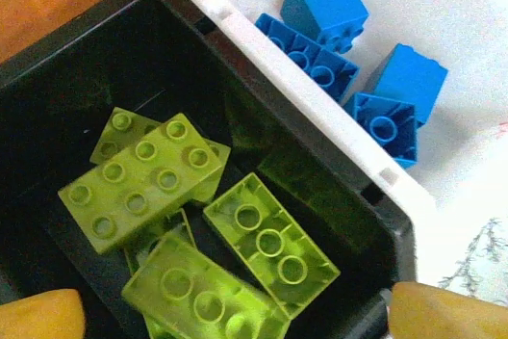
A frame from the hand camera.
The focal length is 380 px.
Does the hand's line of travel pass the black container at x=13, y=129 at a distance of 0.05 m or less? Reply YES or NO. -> NO
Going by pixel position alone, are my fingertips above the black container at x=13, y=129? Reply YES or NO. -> NO.
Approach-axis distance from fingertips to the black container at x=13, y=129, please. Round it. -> 7 cm in the pointing direction.
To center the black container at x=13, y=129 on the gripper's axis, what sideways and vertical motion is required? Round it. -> You'd move 9 cm left and 2 cm up.
